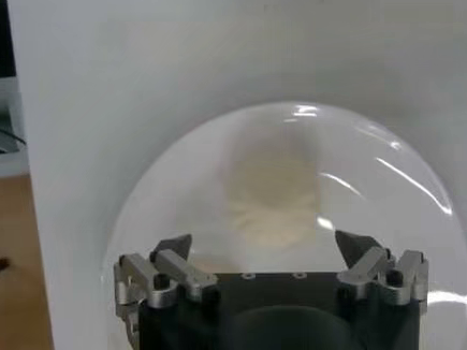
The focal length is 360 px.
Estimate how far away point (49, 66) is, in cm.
30.2
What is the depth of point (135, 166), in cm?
30.8
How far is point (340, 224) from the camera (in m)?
0.313
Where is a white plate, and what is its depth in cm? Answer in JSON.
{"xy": [383, 198], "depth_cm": 31.0}
